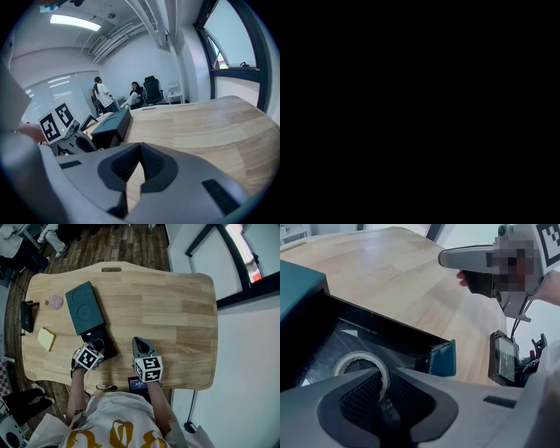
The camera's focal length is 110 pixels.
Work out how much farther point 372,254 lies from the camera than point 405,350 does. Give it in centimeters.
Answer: 7.2 centimeters
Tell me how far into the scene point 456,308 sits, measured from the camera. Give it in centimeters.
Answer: 26.6 centimeters
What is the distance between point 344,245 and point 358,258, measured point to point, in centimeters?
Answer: 9.6 centimeters
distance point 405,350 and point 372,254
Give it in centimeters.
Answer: 27.5 centimeters
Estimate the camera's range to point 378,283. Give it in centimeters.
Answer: 18.9 centimeters
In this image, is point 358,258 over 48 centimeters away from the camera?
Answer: No
